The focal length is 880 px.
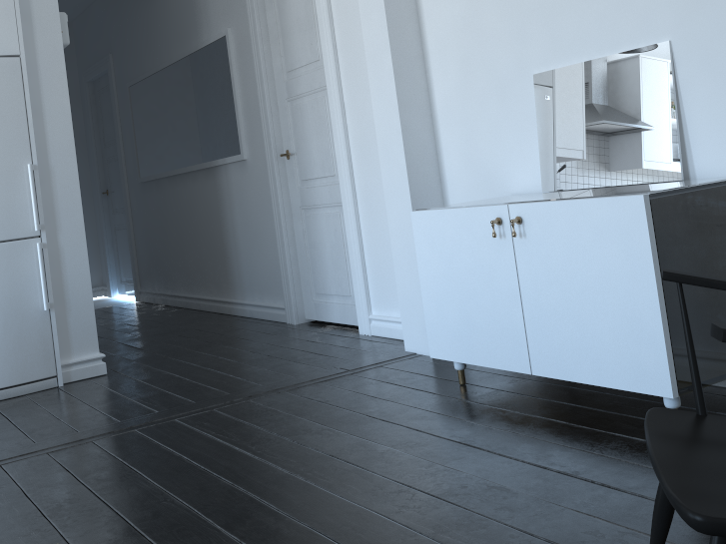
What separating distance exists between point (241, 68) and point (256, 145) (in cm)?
57

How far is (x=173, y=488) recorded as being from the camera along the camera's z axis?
113 inches

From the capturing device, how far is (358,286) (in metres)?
5.17

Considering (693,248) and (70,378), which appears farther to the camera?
(693,248)

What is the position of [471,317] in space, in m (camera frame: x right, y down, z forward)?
(0.42, 0.17, 3.47)

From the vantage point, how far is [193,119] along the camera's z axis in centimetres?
688

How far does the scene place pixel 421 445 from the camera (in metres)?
3.00

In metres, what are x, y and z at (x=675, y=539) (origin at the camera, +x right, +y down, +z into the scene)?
(0.69, 0.59, 2.10)

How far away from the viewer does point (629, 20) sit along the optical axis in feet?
10.7

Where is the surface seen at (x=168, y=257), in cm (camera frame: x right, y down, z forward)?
(-175, -13, 788)

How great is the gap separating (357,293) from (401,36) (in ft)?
5.27

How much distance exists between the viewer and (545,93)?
367cm

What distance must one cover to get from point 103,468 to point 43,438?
2.20 feet

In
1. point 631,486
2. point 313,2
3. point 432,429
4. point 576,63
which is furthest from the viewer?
point 313,2

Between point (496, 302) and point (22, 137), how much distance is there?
2.79m

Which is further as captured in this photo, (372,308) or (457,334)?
(372,308)

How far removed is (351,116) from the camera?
16.3 ft

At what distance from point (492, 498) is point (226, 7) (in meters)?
4.62

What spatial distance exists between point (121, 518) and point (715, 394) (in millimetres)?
1999

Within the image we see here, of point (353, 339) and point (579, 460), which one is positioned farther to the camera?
point (353, 339)

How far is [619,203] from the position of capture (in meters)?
2.76

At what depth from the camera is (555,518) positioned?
2290 mm

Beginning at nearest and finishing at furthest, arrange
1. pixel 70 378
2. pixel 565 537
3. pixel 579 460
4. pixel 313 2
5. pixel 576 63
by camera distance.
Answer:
pixel 565 537
pixel 579 460
pixel 576 63
pixel 70 378
pixel 313 2
